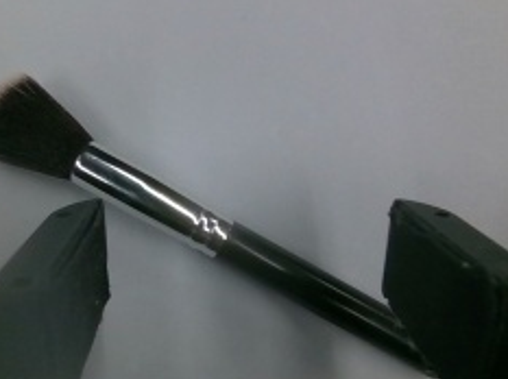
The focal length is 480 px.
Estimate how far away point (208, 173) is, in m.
0.142
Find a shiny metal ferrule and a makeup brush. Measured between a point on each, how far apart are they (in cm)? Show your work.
Shiny metal ferrule: pixel (105, 175), depth ≈ 13.0 cm
Makeup brush: pixel (31, 136), depth ≈ 12.7 cm
Difference across the image ≈ 2.2 cm
Depth difference = 13.0 - 12.7 = 0.3 cm
Total distance = √(difference across the image² + depth difference²) = √(2.2² + 0.3²) = 2.2 cm
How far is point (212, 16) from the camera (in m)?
0.147
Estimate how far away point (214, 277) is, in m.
0.138
